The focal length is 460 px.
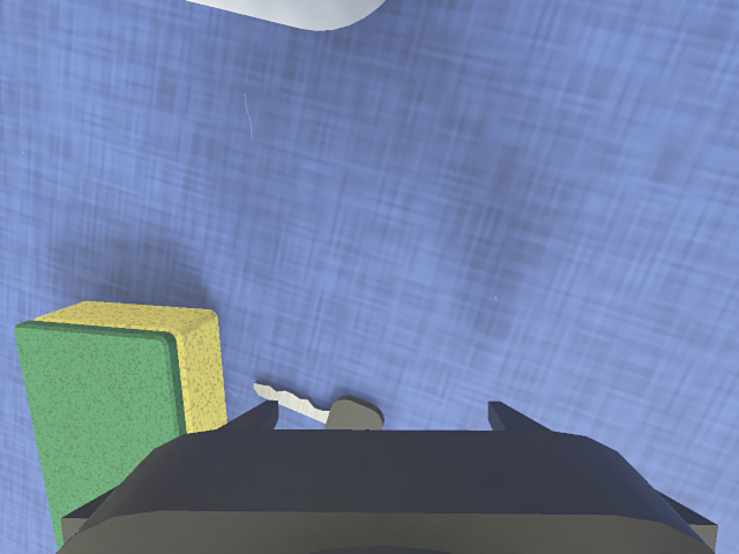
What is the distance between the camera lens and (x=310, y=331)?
0.168 metres

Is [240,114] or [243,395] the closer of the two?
[240,114]

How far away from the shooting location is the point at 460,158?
0.142m

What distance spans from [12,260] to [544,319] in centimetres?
21.2

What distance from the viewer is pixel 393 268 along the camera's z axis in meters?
0.156

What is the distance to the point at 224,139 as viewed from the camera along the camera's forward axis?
159 mm

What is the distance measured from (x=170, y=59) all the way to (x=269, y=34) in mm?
37

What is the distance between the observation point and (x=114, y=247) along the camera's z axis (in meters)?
0.180

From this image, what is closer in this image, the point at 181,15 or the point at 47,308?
the point at 181,15

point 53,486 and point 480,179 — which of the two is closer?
point 480,179

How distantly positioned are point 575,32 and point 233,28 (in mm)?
104

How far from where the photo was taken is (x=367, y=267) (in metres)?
0.158

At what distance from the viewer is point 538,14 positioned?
12.9 cm

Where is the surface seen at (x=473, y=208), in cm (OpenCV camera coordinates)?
(3.3, -2.1, 14.5)

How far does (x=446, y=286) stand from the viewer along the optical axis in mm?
153

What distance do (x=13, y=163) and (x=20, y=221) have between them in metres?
0.023

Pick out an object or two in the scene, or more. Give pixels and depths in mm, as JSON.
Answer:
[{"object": "sponge", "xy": [114, 391], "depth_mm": 156}, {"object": "key", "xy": [334, 416], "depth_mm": 170}]

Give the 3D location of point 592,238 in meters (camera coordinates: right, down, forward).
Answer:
(0.067, -0.012, 0.139)
